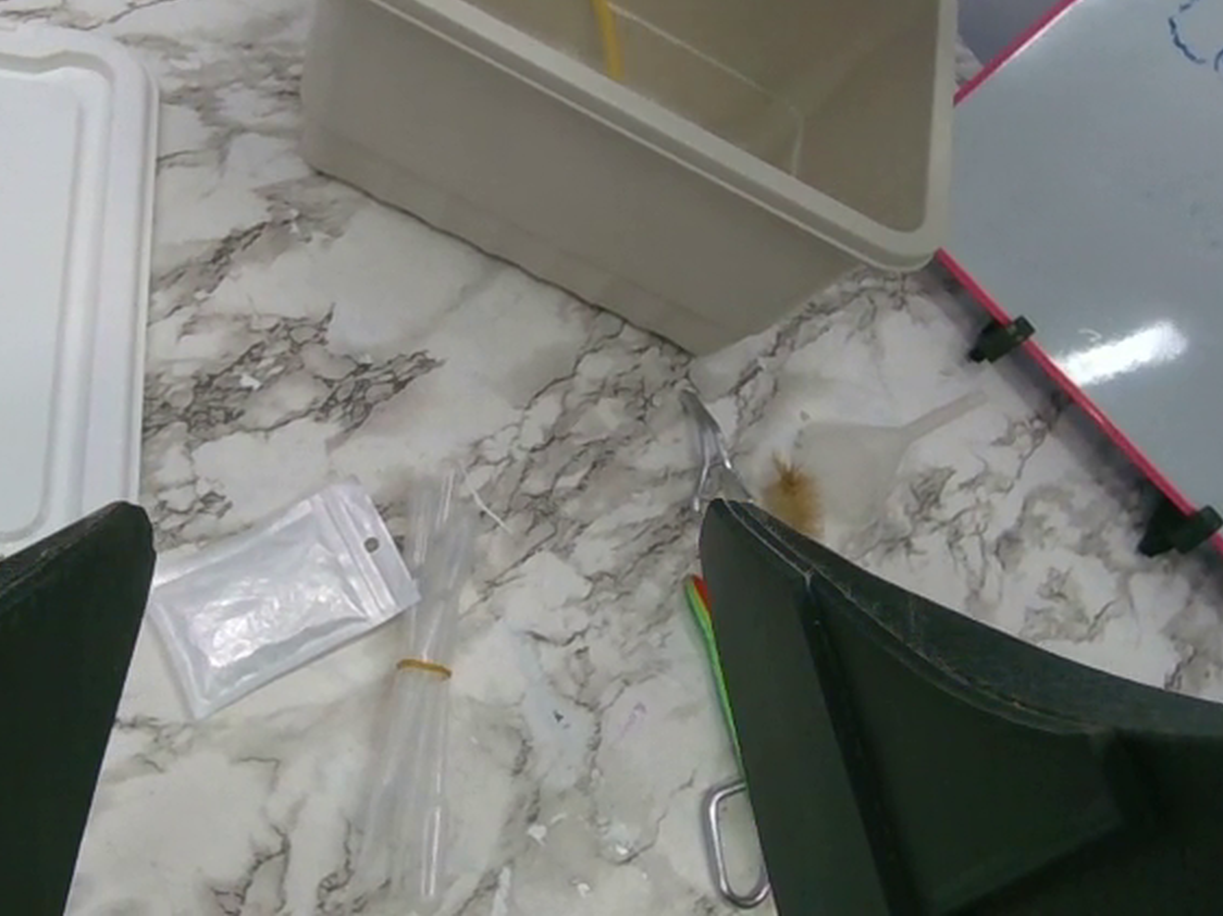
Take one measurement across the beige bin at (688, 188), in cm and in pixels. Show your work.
True span: about 29.0 cm
Edge pixels: (307, 112), (949, 112)
Span in pixels = 949 - 307 = 642 px
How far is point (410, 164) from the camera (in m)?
0.435
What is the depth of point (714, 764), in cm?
41.3
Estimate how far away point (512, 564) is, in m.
0.421
